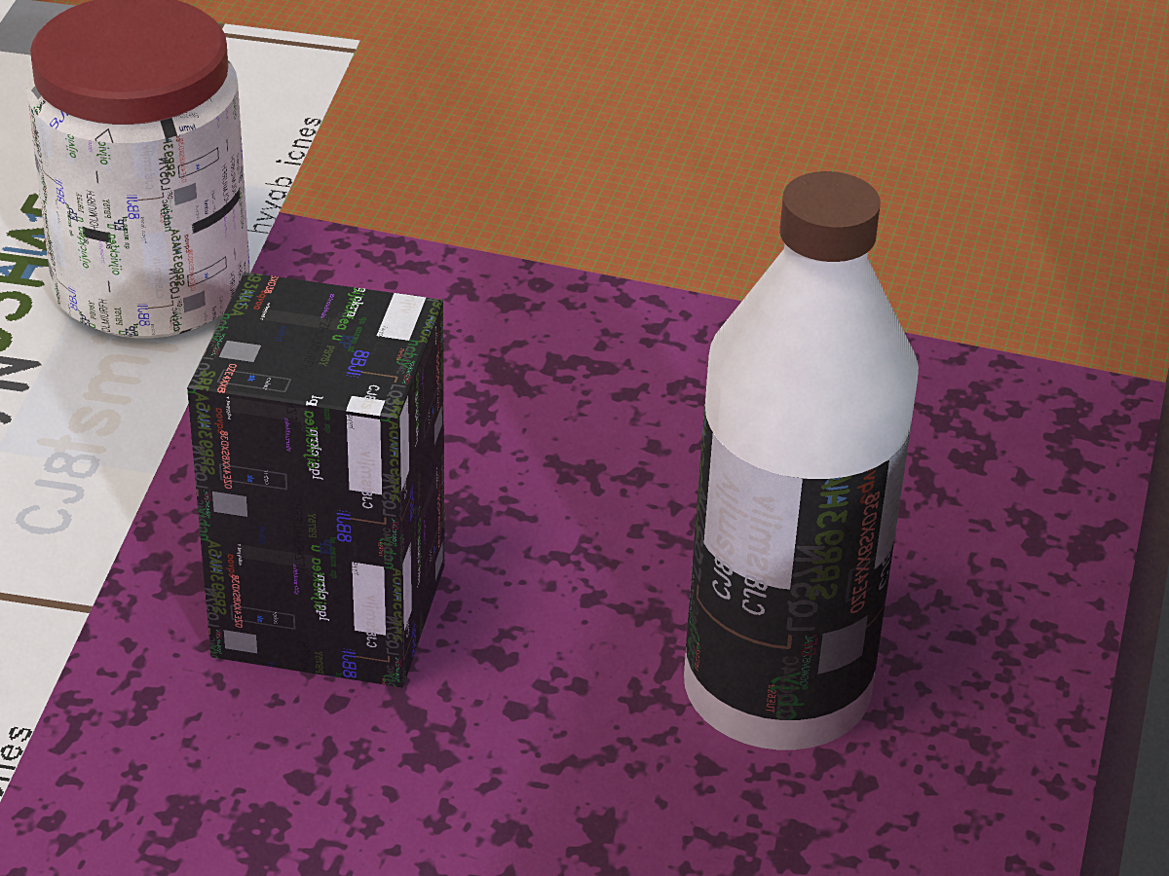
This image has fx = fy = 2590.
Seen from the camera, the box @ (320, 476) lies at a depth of 86.5 centimeters.
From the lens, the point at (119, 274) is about 104.4 centimeters away.
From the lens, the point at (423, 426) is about 88.9 centimeters away.
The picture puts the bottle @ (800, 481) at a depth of 82.6 centimeters.
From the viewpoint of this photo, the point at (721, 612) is 87.8 centimeters away.
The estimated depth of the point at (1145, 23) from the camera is 265.7 centimeters.
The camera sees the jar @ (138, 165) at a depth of 101.1 centimeters.
